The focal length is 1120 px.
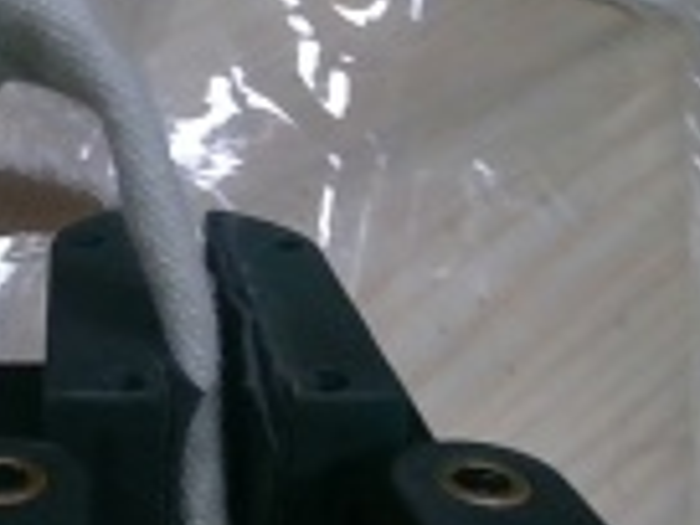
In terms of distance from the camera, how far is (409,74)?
0.344 meters

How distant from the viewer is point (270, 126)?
0.318 m

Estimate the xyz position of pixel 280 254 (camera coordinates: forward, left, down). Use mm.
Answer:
(109, 7, -1)

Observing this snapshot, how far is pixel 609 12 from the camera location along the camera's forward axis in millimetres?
385

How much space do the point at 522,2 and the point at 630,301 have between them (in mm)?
104

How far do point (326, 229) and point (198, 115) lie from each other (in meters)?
0.048

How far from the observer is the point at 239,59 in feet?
1.070

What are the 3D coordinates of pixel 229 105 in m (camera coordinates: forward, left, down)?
(0.317, 0.035, -0.044)

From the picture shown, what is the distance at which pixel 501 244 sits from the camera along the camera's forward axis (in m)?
0.327

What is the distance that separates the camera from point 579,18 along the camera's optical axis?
14.93 inches

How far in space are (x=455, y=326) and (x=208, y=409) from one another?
221mm

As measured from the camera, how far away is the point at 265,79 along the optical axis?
32.6 centimetres

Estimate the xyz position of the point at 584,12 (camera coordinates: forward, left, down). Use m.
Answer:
(0.381, -0.071, -0.079)

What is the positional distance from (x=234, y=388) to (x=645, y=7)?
12.94 inches

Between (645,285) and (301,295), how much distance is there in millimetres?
254

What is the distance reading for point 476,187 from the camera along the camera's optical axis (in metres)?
0.333

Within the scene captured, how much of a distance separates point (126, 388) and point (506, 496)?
2.8cm

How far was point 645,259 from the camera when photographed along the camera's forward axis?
0.342m
